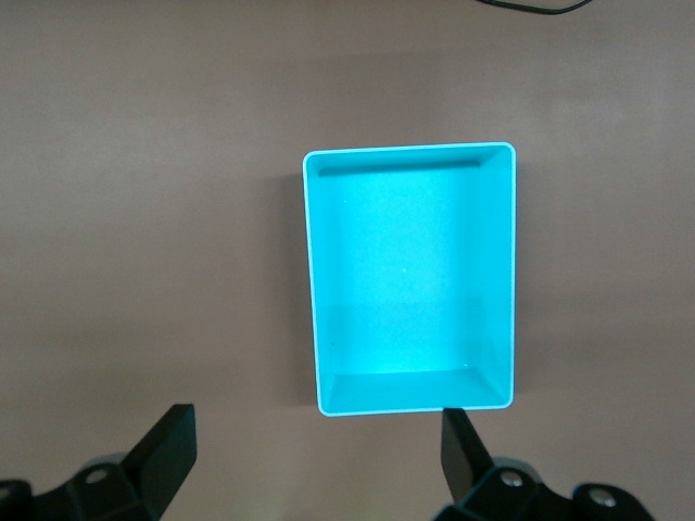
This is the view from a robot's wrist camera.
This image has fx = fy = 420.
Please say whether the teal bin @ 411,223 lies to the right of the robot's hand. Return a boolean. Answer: true
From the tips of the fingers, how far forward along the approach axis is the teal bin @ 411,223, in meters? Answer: roughly 0.419m
